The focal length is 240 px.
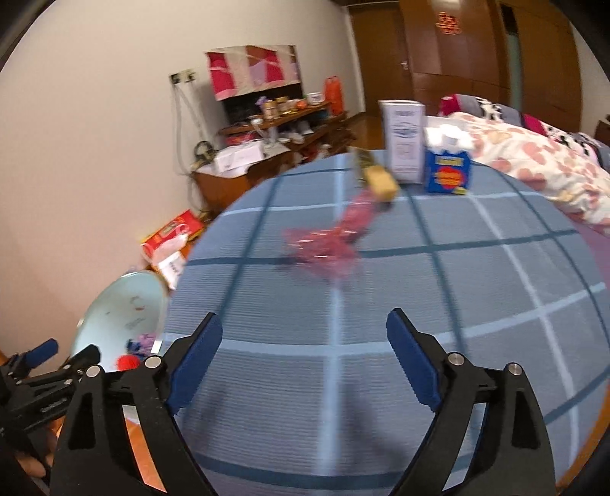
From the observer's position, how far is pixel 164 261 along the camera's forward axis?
92.6 cm

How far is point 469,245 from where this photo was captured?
21.8cm

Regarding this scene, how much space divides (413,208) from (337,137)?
188.6cm

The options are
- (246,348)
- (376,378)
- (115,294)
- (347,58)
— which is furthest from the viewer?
(347,58)

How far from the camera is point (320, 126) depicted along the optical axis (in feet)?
5.42

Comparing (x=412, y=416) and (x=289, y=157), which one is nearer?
(x=412, y=416)

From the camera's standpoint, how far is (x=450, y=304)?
17.5 cm

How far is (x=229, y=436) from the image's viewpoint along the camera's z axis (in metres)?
0.12

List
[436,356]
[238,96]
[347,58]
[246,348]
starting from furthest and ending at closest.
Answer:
[347,58] → [238,96] → [246,348] → [436,356]

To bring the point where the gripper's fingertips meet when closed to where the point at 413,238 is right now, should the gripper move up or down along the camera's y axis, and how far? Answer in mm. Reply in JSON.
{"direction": "up", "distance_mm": 50}

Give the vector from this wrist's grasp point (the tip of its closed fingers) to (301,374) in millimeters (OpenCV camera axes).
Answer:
(-1, 55, 30)

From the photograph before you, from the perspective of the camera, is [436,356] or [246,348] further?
[246,348]

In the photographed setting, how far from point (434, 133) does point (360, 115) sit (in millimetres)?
3812

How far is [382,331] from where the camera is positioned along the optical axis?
174mm

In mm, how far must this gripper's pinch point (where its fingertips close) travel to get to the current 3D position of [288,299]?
87

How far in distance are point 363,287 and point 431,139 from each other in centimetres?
23.1

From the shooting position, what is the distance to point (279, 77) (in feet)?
4.78

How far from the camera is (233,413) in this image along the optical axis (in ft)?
0.44

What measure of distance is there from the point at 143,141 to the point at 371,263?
136.6 cm

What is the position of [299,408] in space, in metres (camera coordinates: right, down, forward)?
(-0.002, 0.109, 0.138)

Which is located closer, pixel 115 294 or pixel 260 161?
pixel 115 294

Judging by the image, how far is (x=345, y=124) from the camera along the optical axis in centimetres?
197.8

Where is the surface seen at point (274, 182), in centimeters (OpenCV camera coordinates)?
(-4.7, -11.5, 38.9)

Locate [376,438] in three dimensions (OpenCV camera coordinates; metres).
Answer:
(0.048, 0.120, 0.110)

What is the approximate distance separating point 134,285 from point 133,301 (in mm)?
36

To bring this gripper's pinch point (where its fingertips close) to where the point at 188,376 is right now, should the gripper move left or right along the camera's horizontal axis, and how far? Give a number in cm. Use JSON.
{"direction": "left", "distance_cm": 4.3}

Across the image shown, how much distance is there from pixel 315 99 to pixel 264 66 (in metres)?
0.47
